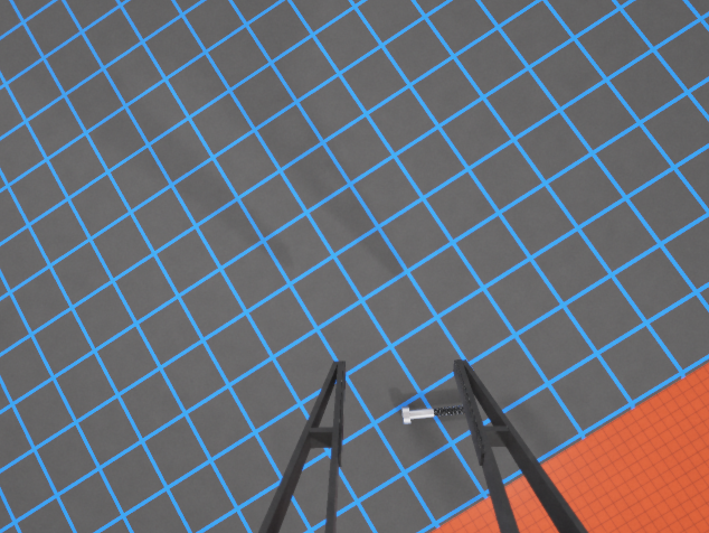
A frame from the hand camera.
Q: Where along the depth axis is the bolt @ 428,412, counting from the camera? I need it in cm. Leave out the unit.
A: 14.6
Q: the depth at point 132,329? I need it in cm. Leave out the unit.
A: 16.4
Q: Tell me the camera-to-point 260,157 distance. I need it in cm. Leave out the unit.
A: 16.5
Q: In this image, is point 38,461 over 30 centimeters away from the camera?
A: No
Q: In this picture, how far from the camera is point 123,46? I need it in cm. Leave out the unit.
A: 17.5
